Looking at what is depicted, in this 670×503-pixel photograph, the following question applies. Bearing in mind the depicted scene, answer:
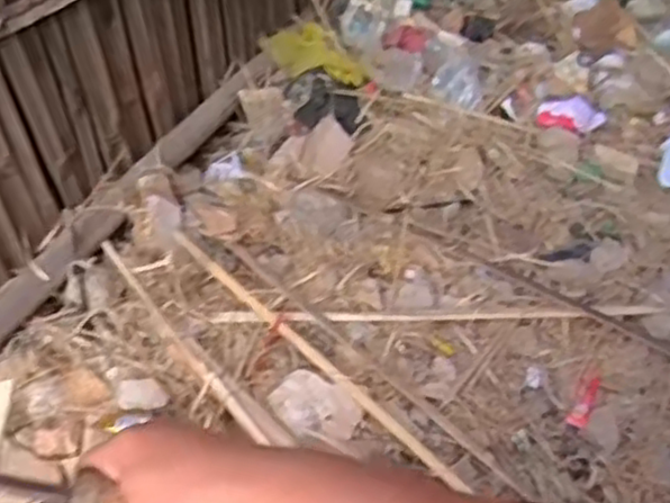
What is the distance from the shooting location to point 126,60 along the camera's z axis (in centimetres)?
109.6

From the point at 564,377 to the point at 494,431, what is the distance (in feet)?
0.416

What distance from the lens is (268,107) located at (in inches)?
51.18

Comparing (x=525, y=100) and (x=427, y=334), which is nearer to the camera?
(x=427, y=334)

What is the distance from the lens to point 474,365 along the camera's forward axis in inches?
39.18

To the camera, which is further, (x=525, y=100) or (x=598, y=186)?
(x=525, y=100)

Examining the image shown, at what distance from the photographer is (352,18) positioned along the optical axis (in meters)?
1.481

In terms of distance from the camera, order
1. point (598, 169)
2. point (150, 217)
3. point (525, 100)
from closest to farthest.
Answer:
point (150, 217) < point (598, 169) < point (525, 100)

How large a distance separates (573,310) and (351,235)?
12.68 inches

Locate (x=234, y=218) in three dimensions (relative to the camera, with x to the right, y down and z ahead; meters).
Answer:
(-0.144, -0.046, 1.151)

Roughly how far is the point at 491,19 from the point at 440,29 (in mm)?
102

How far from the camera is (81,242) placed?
1016mm

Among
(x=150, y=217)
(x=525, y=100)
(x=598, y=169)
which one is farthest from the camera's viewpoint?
(x=525, y=100)

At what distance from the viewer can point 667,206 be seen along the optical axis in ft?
3.852

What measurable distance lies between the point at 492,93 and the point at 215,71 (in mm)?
463

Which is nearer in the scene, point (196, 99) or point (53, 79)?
point (53, 79)

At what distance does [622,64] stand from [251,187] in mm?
701

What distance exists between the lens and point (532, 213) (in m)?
1.185

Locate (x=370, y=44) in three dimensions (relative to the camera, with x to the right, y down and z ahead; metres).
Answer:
(0.060, -0.345, 1.368)

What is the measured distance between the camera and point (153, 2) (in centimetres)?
111.0

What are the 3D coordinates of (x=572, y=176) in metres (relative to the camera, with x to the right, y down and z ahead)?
(0.355, -0.111, 1.200)

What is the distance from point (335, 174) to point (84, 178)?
1.198 ft

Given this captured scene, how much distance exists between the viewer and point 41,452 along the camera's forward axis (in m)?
0.848
